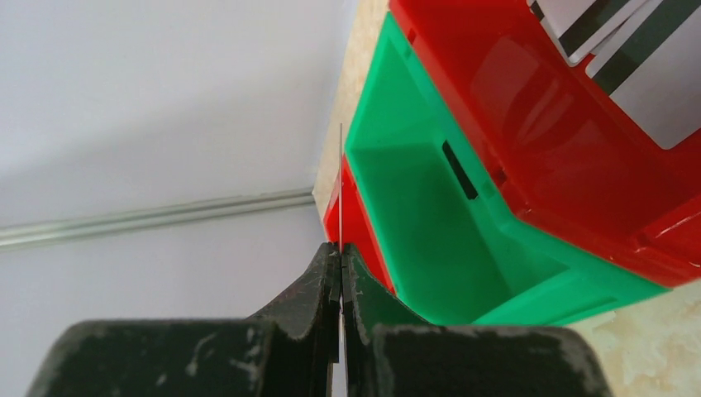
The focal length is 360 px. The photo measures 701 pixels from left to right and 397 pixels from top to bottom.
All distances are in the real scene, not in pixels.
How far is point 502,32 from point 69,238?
2.475 ft

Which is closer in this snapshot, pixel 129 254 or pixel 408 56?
pixel 408 56

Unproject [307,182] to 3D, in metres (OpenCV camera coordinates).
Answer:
(-0.090, -0.038, 0.737)

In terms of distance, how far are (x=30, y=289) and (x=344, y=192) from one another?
596 millimetres

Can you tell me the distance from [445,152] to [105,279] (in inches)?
24.39

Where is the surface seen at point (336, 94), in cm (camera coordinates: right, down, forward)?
(-2.1, -15.8, 53.1)

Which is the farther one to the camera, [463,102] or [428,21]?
[428,21]

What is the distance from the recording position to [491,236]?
0.255 metres

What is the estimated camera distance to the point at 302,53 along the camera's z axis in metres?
0.483

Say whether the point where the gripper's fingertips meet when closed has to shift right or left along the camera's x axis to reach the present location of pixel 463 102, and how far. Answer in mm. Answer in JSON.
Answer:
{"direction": "right", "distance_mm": 51}

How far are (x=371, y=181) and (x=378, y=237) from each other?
46 millimetres

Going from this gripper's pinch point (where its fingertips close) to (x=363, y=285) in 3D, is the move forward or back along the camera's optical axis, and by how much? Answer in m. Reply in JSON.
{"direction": "back", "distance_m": 0.052}

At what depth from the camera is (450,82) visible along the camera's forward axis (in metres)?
0.156

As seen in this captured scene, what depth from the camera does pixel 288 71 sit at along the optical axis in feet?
1.640

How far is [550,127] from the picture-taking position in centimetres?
15.2

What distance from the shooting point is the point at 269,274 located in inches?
26.72

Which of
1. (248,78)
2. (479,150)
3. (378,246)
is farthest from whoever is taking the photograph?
(248,78)

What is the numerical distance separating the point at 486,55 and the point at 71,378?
0.188 metres

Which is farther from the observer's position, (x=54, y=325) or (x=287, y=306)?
(x=54, y=325)

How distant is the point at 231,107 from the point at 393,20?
388 millimetres

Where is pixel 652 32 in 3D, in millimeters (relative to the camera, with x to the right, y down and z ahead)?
(125, -69, 146)

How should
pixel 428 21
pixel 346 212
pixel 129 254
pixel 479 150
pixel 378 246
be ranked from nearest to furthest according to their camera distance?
pixel 479 150
pixel 428 21
pixel 378 246
pixel 346 212
pixel 129 254

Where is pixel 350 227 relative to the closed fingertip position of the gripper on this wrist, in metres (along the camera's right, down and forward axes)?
(0.004, 0.007, 0.217)

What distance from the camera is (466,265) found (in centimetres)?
24.8

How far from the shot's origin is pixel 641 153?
0.152 metres

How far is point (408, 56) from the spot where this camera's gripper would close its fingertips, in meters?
0.109

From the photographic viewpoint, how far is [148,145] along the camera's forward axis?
53.9 cm
